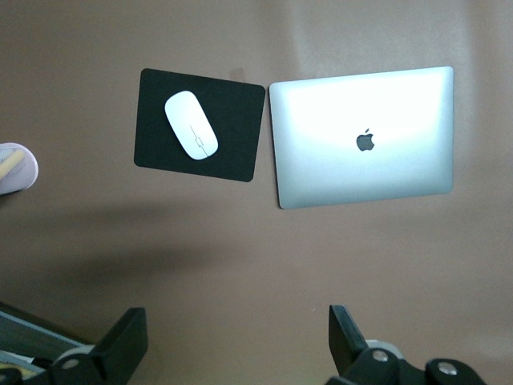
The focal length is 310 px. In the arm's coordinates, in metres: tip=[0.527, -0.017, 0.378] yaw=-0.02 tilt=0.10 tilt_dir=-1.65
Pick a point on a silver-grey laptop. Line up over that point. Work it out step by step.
Silver-grey laptop: pixel (358, 138)
Going straight down, the gripper lands at: (254, 190)
Offset right in the image ~ 0.176 m
Offset up in the image ~ 0.085 m
Image right, in the arm's axes = (cos(yaw), sin(yaw)) = (cos(-0.02), sin(-0.02)) = (1.000, -0.020)
Image up, in the arm's axes = (-sin(yaw), cos(yaw)) = (0.020, 1.000)
Move = offset right * image right + offset up * image up = 0.176 * (1.000, -0.020) + 0.085 * (0.020, 1.000) = (0.178, 0.081) m
New position = tip + move = (0.527, -0.017) + (0.178, 0.081) = (0.705, 0.064) m
Distance to move = sqrt(0.178**2 + 0.081**2) = 0.196 m
Lined up before moving (within 0.02 m)? 0.196 >= 0.02, so no
